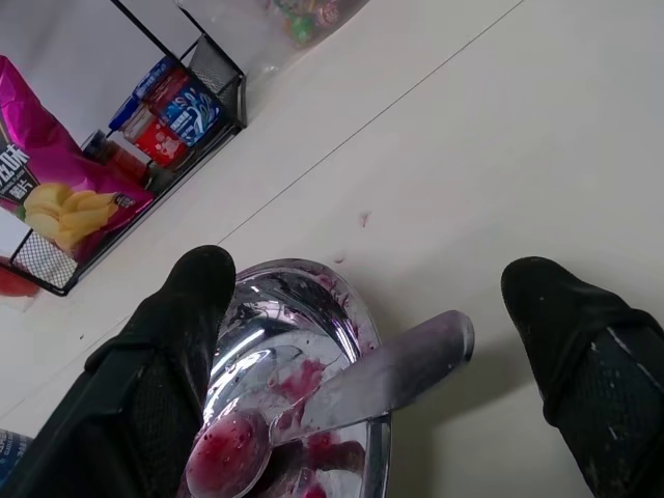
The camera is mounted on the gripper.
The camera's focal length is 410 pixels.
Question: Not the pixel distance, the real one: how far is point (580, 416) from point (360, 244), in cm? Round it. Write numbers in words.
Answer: Eleven centimetres

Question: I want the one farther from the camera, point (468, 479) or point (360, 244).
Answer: Point (360, 244)

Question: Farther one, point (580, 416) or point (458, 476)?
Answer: Point (458, 476)

